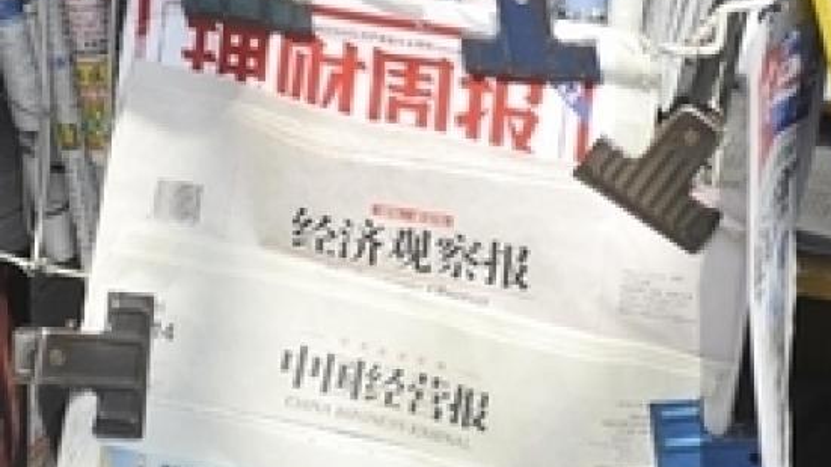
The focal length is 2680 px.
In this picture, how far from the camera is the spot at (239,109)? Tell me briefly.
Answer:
Somewhere near 1.38 meters.
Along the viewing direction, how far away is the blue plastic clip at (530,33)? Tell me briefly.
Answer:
I'd estimate 1.33 meters.
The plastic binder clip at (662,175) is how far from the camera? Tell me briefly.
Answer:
1.32 meters.
